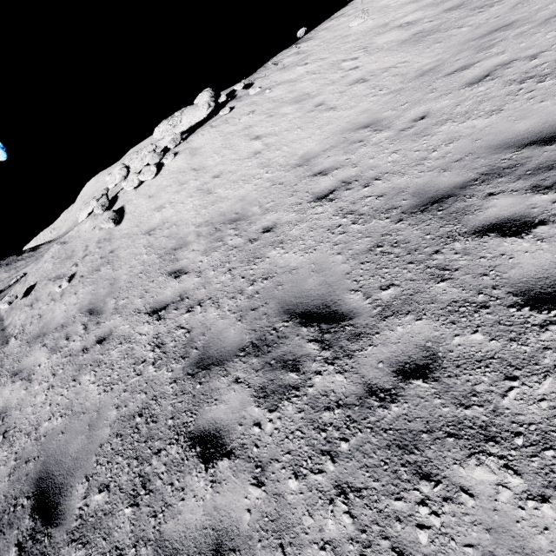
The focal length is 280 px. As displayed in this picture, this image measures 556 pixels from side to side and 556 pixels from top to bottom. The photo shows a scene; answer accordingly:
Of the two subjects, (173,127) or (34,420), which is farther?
(173,127)

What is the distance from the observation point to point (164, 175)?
1080 cm

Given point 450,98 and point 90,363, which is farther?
point 450,98

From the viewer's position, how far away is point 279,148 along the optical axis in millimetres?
8531

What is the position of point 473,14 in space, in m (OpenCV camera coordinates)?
(5.92, -8.01, 8.45)

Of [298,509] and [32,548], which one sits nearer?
[298,509]

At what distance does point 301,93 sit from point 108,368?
35.1 feet

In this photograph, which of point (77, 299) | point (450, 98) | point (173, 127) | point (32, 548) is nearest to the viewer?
point (32, 548)

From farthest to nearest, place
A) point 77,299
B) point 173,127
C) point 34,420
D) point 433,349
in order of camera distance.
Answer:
point 173,127 > point 77,299 > point 34,420 > point 433,349

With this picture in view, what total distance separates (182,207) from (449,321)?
813cm

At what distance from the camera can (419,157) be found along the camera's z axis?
518 cm

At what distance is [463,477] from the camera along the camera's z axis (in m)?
1.92

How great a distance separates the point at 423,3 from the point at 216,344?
570 inches

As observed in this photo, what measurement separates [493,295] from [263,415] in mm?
2620

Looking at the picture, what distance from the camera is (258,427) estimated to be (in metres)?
2.93

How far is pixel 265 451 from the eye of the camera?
271cm

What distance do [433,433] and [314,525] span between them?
1150 mm

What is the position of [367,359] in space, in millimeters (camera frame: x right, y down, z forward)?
(927, 846, 2895)

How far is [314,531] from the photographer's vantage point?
82.7 inches

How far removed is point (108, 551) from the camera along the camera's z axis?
8.83ft

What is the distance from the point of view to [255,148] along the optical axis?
912cm

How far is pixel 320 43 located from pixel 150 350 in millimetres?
15533

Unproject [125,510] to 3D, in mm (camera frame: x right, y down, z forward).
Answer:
(-1601, 2441, 2920)
